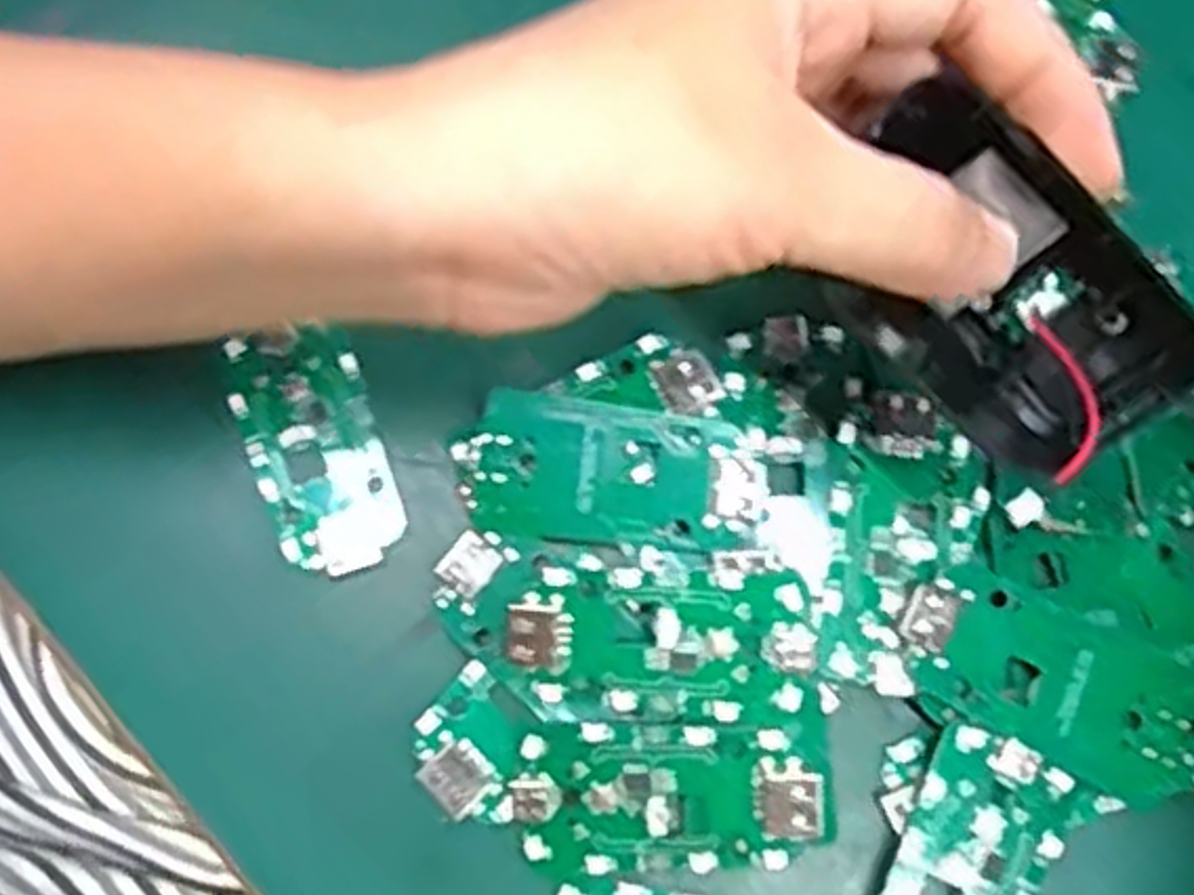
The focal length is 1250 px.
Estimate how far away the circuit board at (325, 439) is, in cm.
29.5
